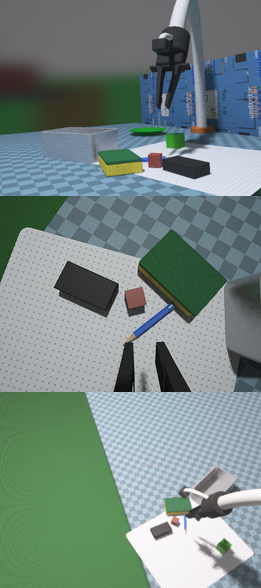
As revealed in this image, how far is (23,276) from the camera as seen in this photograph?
0.769 feet

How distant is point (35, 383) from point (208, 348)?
0.252 meters

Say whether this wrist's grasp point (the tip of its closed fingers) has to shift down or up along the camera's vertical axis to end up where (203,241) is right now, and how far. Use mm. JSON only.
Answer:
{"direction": "up", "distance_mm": 125}

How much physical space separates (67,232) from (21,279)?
0.099 m

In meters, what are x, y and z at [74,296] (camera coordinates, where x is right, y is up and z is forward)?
(-0.076, -0.003, 0.212)

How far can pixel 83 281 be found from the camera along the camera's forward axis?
0.703ft

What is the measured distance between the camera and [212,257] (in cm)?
24.8

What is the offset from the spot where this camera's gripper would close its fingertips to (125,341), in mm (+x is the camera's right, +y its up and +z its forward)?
(-18, -27, 117)

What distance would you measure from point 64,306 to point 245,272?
0.285 m

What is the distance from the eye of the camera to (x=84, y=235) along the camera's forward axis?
24.6cm

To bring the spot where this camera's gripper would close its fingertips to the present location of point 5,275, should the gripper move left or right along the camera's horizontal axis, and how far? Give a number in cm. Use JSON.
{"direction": "left", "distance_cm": 19.7}

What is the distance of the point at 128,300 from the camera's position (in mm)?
210

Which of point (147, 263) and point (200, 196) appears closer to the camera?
point (147, 263)

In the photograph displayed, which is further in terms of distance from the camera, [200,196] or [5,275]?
[200,196]

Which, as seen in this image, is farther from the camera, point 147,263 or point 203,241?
point 203,241

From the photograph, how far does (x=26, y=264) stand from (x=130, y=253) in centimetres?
15.9

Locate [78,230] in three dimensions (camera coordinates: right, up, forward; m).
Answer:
(-0.082, 0.100, 0.246)

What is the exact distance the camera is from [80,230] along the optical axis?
9.70 inches

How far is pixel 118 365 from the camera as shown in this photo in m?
0.224

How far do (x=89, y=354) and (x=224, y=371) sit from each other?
0.197 m

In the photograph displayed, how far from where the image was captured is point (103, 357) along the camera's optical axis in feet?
0.738

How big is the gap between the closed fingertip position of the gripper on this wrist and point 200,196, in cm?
27.3

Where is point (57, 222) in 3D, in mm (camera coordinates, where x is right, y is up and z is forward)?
(-115, 113, 247)

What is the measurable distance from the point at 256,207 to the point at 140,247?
0.207 metres

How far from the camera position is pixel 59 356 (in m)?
0.223
